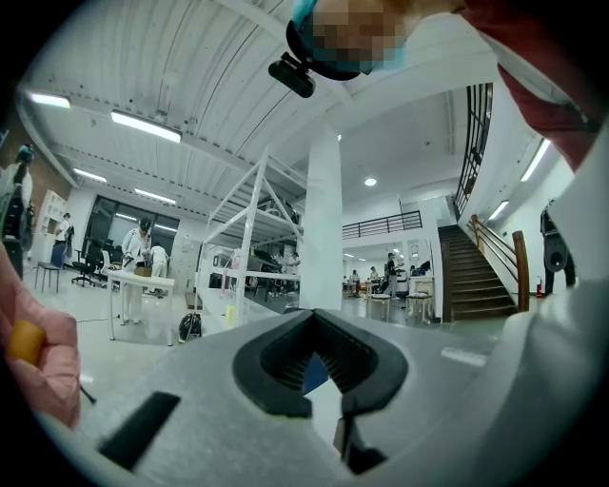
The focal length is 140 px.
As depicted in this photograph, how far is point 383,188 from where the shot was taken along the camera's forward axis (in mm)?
7112

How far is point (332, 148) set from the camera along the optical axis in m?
1.358

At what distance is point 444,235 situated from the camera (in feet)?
14.262

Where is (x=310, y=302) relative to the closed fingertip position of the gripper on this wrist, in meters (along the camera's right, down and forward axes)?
(-0.009, 0.374, 0.866)

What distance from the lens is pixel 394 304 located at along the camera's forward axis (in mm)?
3530

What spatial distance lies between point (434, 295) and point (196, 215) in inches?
277.38

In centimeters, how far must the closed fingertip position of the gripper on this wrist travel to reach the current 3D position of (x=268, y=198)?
124.4

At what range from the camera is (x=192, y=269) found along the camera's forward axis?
405.1 cm

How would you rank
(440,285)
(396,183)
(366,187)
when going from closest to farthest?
(440,285)
(396,183)
(366,187)

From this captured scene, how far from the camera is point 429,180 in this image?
18.294 feet

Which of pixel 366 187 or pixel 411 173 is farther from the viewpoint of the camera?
pixel 366 187

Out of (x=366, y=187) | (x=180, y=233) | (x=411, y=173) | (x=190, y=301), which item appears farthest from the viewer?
(x=366, y=187)

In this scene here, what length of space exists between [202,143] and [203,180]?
1365 millimetres

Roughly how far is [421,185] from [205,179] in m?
9.009

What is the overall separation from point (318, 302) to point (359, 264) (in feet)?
24.746

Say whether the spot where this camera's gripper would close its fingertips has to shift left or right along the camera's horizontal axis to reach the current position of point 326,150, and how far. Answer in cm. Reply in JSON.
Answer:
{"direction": "right", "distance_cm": 15.2}

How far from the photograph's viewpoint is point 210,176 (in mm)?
2693

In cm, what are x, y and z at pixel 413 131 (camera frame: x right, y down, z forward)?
(364.6, -397.1, 366.2)

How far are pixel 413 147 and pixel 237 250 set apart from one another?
22.509ft

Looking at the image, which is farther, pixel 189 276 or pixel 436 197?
pixel 436 197

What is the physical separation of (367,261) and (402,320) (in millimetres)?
5772

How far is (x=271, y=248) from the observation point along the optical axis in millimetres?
6170

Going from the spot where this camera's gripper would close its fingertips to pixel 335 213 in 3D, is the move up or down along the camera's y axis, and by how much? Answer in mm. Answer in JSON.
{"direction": "up", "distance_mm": 304}

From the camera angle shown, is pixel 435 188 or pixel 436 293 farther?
pixel 435 188

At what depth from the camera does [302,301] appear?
102.2cm

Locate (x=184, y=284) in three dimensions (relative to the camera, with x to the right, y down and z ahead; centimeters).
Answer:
(-420.3, 139.1, 375.2)

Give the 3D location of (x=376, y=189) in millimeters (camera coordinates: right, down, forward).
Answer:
(3626, -2962, 7279)
